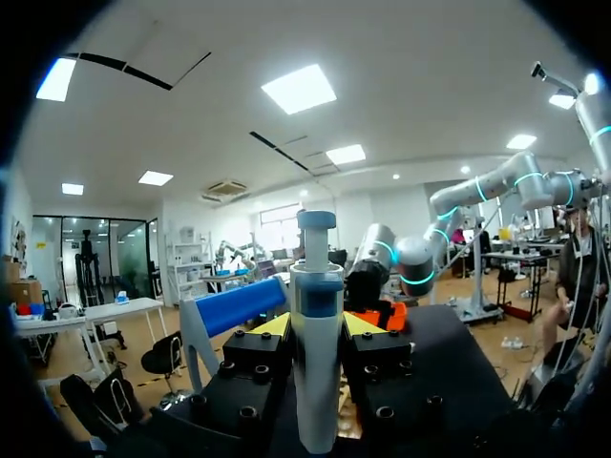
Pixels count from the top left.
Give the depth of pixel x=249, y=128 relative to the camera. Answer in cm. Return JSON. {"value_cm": 217.6}
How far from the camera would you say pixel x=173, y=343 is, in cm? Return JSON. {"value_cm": 88.3}
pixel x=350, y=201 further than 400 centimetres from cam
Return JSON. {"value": true}
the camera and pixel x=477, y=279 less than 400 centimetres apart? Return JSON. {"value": true}
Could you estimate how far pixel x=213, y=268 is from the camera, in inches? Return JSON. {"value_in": 182.5}
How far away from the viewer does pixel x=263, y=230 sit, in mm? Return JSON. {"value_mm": 6284}
